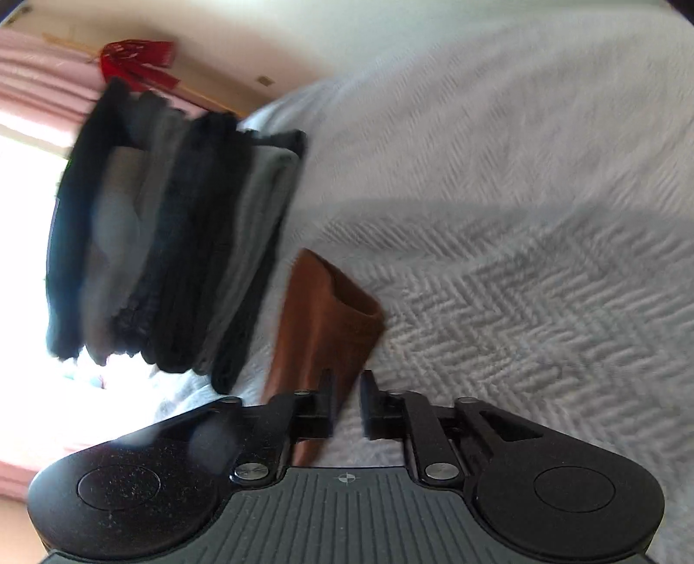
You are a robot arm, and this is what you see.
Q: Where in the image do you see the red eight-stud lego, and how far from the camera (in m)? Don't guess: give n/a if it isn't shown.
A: n/a
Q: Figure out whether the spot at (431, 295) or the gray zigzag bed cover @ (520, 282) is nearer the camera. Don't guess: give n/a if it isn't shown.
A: gray zigzag bed cover @ (520, 282)
